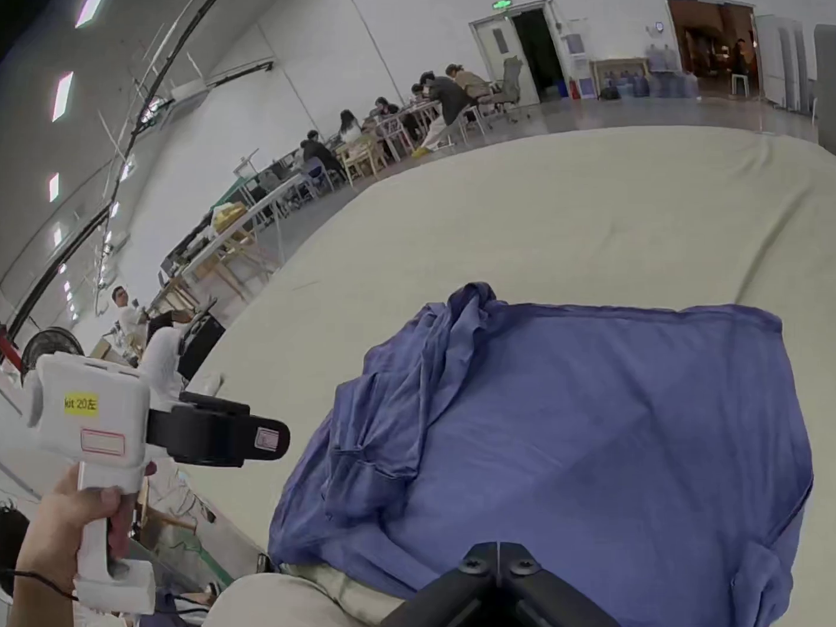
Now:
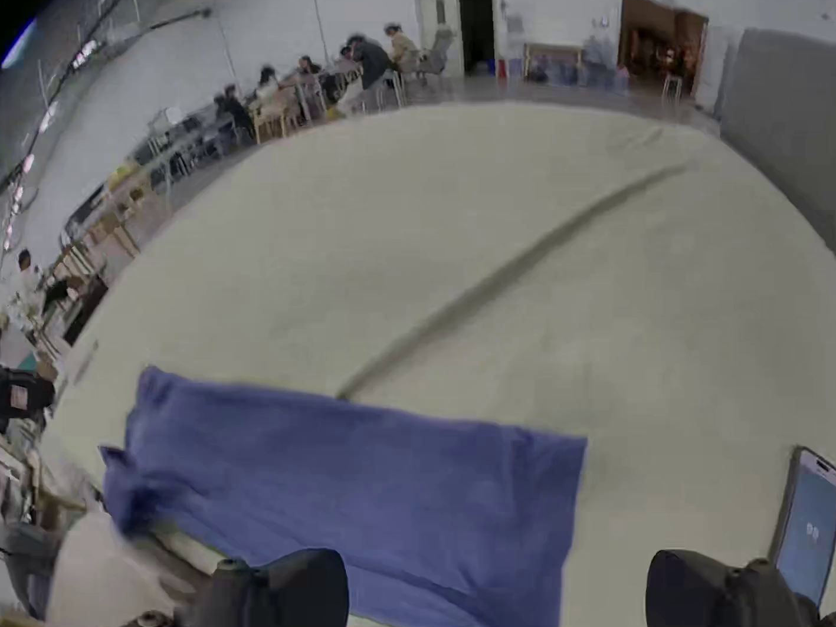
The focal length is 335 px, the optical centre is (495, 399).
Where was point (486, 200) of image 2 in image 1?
[660, 238]
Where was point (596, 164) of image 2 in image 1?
[740, 193]
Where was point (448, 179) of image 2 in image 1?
[608, 214]
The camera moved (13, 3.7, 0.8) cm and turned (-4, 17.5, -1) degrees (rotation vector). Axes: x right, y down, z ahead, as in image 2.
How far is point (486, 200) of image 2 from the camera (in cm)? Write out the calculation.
Match in image 1: (660, 238)
Lens distortion: too large to triangulate
Estimated depth ≈ 46.2 cm
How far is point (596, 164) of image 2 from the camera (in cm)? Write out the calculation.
Match in image 1: (740, 193)
Lens distortion: too large to triangulate
Estimated depth ≈ 54.5 cm
